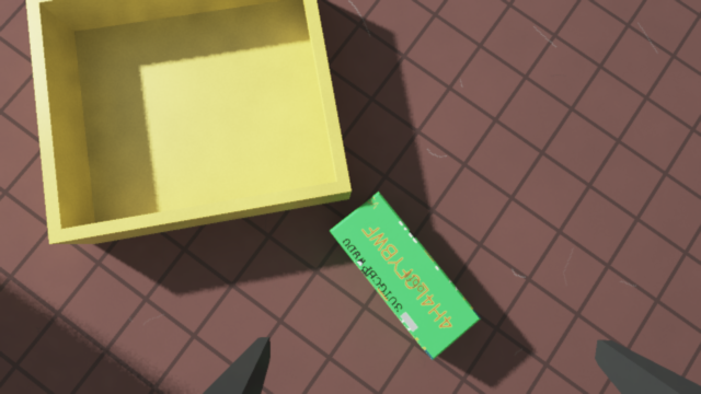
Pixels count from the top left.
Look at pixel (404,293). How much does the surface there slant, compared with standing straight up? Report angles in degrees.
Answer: 90
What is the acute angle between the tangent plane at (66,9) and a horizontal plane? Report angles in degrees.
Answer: 90
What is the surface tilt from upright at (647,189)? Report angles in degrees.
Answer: 90
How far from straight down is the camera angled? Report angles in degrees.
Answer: 7
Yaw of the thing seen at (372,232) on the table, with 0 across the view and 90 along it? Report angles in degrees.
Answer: 51
